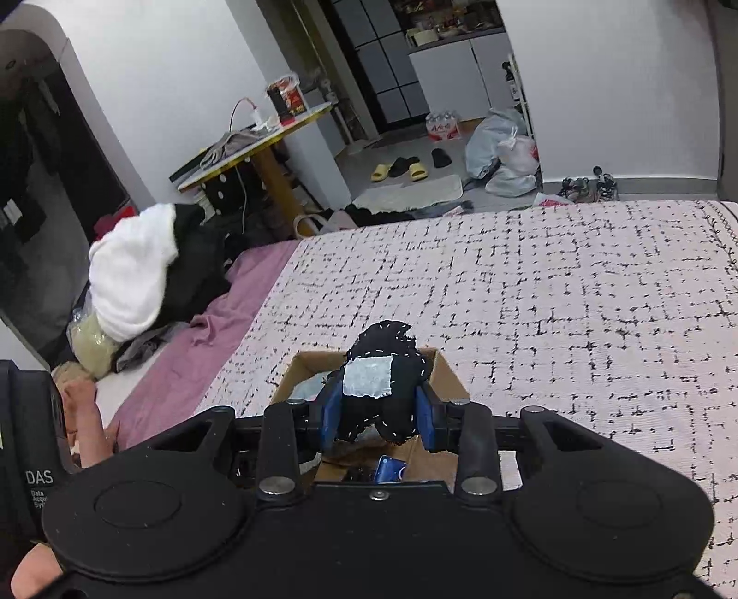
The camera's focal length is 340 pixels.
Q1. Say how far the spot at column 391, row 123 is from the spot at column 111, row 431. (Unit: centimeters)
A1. 324 centimeters

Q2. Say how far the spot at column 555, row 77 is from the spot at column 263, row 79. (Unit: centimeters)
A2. 131 centimeters

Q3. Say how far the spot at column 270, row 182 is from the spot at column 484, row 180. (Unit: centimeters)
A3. 106 centimeters

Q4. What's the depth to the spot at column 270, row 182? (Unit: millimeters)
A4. 1029 millimeters

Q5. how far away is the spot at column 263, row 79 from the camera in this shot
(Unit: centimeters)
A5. 135 centimeters

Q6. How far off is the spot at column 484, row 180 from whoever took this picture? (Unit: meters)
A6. 1.59 meters

